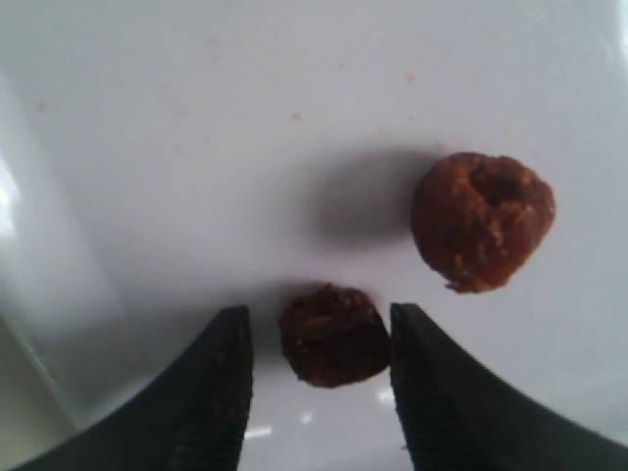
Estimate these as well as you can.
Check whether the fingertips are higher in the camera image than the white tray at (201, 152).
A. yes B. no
B
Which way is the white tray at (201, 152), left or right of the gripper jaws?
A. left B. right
A
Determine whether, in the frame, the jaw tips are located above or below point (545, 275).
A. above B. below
B
